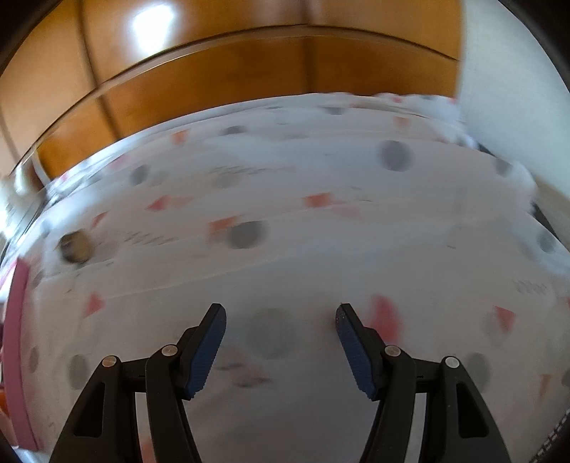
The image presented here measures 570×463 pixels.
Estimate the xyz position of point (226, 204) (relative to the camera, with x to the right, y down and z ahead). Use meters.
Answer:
(-0.049, -0.039, 0.192)

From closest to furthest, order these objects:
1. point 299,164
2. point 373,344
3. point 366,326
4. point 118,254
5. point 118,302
point 373,344, point 366,326, point 118,302, point 118,254, point 299,164

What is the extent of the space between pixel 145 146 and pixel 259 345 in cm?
28.9

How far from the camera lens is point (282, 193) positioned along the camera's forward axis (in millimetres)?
193

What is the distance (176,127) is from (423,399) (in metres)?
0.439

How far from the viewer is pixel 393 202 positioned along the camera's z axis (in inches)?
6.82

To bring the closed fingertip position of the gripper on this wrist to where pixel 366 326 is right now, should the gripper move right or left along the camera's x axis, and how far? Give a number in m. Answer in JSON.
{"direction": "right", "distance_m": 0.049}

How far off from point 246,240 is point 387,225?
0.364 feet

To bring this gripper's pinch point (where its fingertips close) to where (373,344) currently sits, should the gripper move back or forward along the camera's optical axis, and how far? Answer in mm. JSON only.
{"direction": "back", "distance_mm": 52}

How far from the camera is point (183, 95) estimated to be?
289 mm

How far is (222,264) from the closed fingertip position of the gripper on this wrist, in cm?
5.4

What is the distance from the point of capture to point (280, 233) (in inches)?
6.43

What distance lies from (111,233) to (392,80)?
0.527 meters

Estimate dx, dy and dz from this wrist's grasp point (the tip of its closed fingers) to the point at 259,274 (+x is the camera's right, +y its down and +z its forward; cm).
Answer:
(-1.5, -1.9, 1.4)

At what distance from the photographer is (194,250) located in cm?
16.2

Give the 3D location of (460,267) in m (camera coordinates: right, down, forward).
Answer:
(0.141, 0.015, 0.128)

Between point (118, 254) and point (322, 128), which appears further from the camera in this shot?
point (322, 128)

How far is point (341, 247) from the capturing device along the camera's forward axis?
0.494 ft

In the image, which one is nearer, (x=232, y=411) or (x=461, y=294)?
(x=232, y=411)

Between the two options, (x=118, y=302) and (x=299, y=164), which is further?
(x=299, y=164)

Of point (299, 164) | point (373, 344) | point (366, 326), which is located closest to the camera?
point (373, 344)

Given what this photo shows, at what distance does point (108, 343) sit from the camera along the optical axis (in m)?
0.115

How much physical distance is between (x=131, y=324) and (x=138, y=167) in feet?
0.726

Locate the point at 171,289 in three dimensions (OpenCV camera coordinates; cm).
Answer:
(-7.7, 3.0, 14.1)

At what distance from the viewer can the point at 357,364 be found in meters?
0.077

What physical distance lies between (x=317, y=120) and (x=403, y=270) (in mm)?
204

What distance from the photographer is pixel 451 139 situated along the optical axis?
8.91 inches
